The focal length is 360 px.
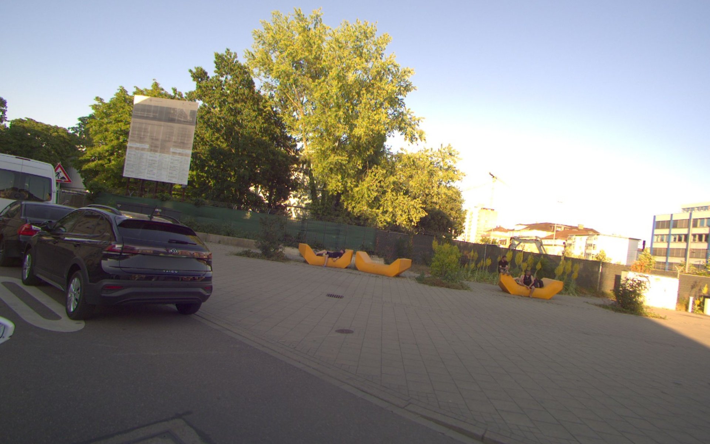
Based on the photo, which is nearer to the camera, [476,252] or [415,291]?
[415,291]

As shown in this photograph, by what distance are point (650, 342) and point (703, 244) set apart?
97.3 metres

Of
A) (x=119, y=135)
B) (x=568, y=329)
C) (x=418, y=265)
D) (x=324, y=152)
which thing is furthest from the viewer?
(x=119, y=135)

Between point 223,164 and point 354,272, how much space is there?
21.1 metres

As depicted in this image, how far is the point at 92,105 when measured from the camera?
4257cm

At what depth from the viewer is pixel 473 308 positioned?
11506 mm

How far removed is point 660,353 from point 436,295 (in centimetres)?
640

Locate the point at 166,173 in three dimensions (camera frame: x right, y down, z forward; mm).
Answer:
(-14111, -4197, 27144)

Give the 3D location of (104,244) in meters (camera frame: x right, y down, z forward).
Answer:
(-3.24, 0.16, 4.70)

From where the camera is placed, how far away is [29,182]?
13.6m

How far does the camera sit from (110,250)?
4.66 m

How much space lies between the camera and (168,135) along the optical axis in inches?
1072

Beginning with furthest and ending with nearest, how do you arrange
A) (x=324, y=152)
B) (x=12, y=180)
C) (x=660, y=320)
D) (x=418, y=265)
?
1. (x=324, y=152)
2. (x=418, y=265)
3. (x=660, y=320)
4. (x=12, y=180)

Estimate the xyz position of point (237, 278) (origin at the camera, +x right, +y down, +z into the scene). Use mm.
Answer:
(-3481, 1294, 10680)

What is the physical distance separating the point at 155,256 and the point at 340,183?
94.5 ft

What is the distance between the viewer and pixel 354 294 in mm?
10980

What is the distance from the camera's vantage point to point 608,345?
845 cm

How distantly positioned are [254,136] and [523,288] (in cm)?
2639

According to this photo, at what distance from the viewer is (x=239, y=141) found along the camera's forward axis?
107ft

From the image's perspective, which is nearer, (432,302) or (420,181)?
(432,302)

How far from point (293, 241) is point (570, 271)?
1707cm

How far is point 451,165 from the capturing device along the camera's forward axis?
35.2 metres

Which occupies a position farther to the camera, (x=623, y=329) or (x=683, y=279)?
(x=683, y=279)
